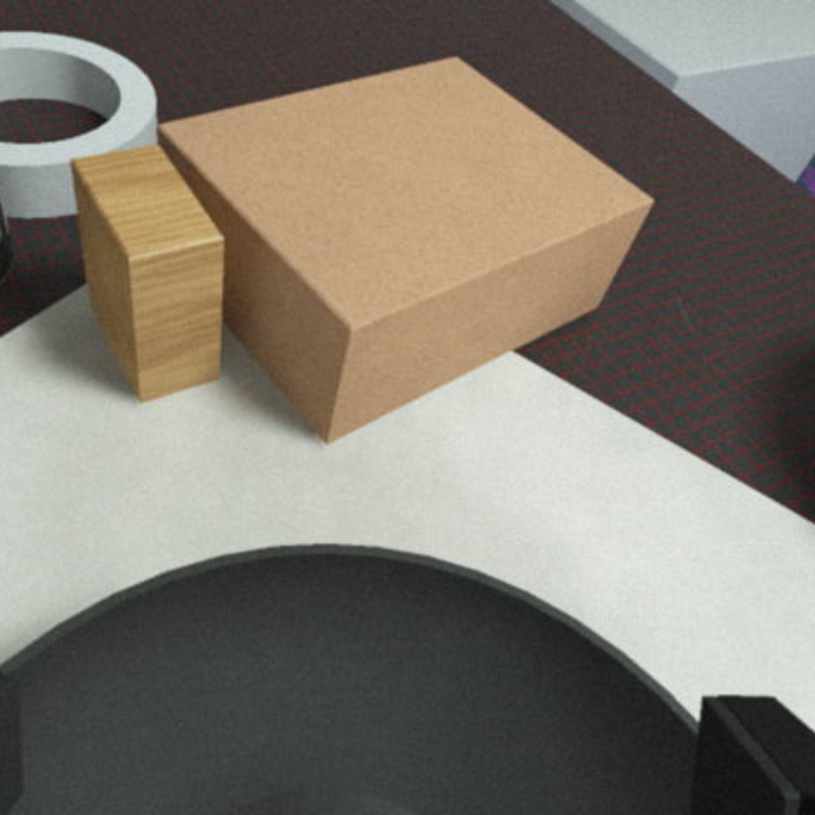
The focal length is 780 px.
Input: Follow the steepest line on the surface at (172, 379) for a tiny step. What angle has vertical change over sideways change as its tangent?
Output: 90 degrees
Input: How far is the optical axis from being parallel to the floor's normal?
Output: 42 degrees
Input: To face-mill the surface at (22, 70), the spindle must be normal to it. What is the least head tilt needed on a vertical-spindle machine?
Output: 90 degrees
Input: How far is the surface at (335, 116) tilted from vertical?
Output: 90 degrees
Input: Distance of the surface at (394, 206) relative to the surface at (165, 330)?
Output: 9 centimetres
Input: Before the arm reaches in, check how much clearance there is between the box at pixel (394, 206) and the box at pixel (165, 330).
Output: 1 centimetre
